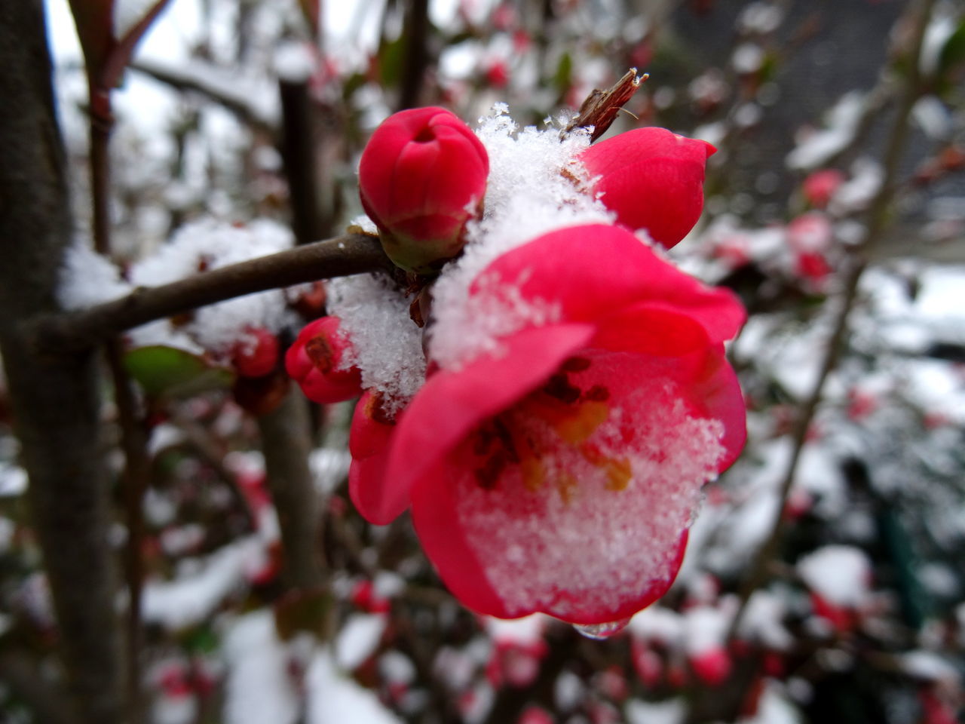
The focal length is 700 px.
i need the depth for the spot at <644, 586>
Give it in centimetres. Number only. 5.5
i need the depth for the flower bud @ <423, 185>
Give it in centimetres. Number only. 5.2
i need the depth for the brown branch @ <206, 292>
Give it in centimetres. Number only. 5.8
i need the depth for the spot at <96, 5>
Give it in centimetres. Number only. 6.9
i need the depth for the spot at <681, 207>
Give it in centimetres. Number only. 5.6
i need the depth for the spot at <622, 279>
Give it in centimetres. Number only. 4.7
